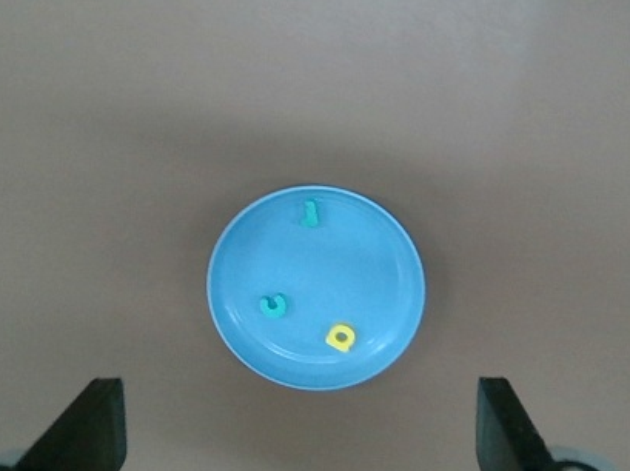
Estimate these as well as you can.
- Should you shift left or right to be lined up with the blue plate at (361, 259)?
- right
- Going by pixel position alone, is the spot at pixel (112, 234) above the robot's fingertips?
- yes
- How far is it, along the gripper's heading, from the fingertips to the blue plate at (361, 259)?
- 391 millimetres
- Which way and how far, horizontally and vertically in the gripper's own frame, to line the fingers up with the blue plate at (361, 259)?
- 29 millimetres to the right and 60 millimetres down
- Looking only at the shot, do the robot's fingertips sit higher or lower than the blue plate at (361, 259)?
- lower
